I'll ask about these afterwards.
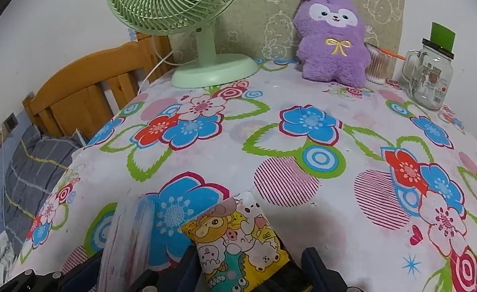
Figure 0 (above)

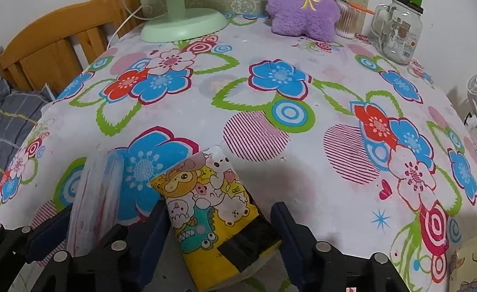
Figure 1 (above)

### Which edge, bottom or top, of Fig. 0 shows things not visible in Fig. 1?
top

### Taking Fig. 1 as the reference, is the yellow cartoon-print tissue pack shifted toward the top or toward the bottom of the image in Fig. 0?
toward the bottom

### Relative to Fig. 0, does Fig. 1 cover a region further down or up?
down

